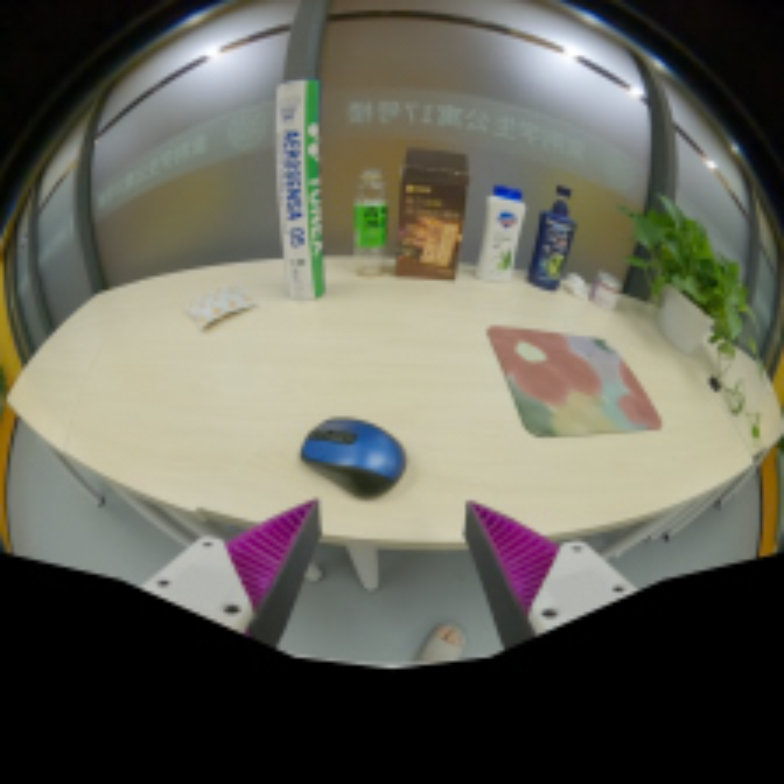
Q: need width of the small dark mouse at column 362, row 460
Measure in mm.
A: ~55 millimetres
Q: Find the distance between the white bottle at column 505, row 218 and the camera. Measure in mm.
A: ~478 millimetres
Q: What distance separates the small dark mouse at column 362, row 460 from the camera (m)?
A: ~0.235 metres
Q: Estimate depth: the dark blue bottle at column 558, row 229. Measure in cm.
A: ~48.0 centimetres
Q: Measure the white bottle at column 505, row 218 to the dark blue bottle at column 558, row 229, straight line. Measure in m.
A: ~0.119 metres
